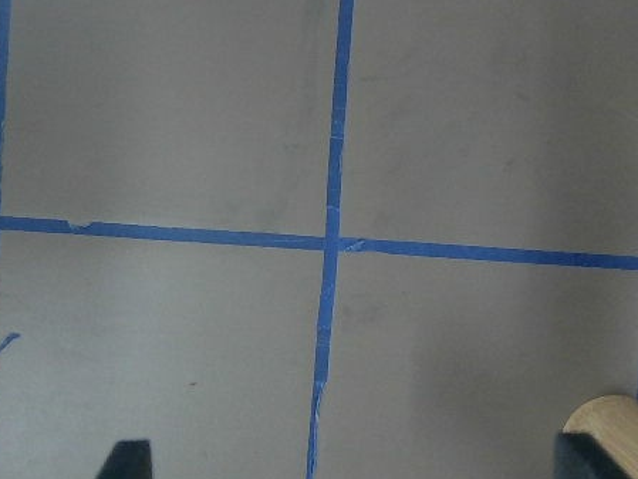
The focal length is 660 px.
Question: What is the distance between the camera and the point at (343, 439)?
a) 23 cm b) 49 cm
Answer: b

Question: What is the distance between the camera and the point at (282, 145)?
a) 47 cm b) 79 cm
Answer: a

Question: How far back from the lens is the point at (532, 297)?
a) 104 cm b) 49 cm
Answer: b

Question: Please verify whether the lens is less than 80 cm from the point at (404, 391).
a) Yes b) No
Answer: a

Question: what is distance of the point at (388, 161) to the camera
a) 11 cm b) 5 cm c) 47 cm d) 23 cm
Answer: c

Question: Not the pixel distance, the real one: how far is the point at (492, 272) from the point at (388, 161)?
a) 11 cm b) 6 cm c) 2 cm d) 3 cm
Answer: a

